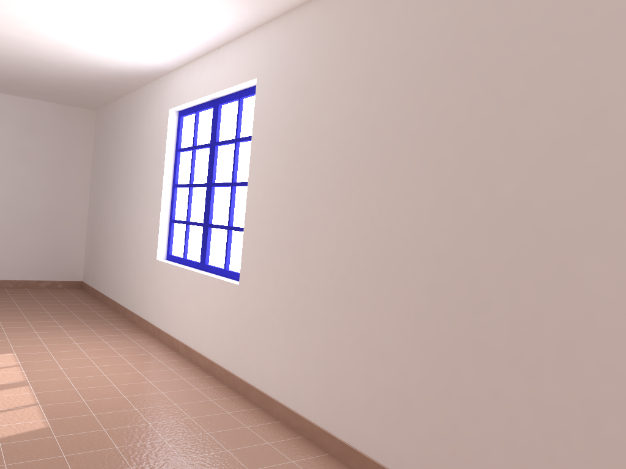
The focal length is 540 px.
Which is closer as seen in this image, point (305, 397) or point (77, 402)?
point (305, 397)

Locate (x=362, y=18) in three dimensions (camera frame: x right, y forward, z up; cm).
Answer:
(26, 281, 112)

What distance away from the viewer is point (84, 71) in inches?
214

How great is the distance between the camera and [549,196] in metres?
1.89

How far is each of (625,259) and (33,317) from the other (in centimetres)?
535

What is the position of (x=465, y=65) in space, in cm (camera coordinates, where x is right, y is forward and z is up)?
(63, 223, 70)

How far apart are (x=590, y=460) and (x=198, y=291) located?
316 centimetres

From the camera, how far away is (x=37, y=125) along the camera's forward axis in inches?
283

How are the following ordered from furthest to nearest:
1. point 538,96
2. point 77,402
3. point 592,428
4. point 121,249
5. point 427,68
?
1. point 121,249
2. point 77,402
3. point 427,68
4. point 538,96
5. point 592,428

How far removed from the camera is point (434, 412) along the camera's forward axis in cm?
225

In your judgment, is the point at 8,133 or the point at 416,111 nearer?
the point at 416,111

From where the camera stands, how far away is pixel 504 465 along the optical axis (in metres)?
1.97

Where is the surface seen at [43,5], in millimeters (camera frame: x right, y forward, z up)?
(-1842, 3699, 1562)

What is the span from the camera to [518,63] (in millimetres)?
2027

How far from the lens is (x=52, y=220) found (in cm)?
736

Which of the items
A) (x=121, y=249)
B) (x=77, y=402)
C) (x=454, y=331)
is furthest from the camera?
(x=121, y=249)

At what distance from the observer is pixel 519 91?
2015 millimetres

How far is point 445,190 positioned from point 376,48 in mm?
886

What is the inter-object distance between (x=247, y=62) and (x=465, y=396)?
276 cm

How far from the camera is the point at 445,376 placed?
2217mm

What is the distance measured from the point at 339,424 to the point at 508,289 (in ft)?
4.01

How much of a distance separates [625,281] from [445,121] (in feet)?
3.20

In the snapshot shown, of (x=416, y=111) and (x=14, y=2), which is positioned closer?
(x=416, y=111)
